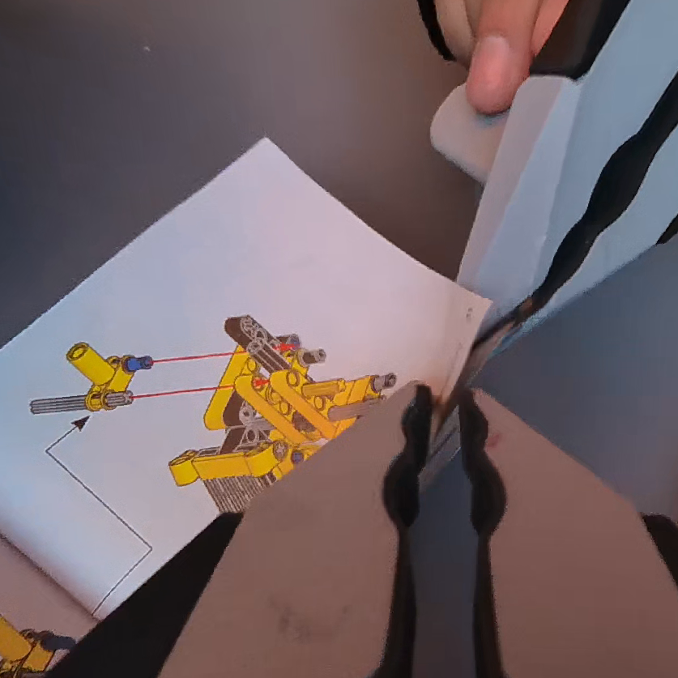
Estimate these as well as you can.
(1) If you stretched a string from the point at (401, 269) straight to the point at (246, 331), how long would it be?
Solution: 6.3 cm.
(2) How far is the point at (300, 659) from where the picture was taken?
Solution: 7.0 cm.
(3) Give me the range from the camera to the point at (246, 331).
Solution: 21.0 cm.
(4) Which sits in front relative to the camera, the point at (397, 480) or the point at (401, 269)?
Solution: The point at (397, 480).
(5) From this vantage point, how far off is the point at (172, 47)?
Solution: 27.0 cm.
